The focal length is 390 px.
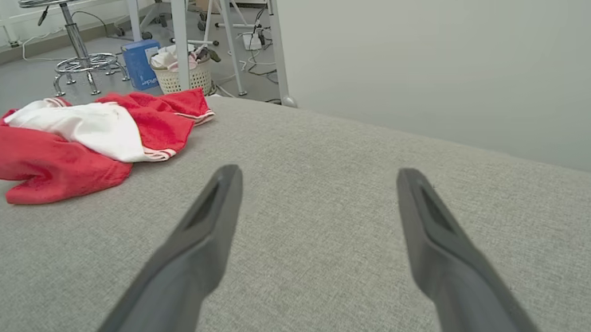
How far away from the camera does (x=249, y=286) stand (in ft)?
0.863

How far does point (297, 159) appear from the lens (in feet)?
1.289

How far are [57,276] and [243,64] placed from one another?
1.776m

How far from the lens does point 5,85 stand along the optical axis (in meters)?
2.198

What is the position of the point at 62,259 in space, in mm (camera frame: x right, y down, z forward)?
(-184, 74, 315)

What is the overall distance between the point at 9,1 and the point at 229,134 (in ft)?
9.720

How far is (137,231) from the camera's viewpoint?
329 mm

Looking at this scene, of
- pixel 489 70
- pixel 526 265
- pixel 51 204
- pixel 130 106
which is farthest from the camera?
pixel 489 70

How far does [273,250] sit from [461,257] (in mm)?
218

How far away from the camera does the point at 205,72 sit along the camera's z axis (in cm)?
160.2

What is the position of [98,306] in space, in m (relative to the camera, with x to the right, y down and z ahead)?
(-0.133, 0.095, 0.271)

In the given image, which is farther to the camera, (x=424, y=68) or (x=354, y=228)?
(x=424, y=68)

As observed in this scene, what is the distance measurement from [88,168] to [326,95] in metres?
0.513

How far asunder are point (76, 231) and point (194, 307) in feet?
1.027

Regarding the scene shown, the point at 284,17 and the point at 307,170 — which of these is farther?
the point at 284,17

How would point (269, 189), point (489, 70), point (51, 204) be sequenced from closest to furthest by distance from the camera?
1. point (269, 189)
2. point (51, 204)
3. point (489, 70)

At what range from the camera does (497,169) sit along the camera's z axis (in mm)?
353

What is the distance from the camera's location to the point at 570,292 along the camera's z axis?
22.7cm

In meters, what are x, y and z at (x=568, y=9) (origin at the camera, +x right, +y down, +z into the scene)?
(0.333, -0.191, 0.451)

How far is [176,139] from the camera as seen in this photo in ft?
1.419

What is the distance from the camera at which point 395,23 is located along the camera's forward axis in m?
0.615

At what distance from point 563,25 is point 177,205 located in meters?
0.500

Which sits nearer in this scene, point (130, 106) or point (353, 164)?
point (353, 164)
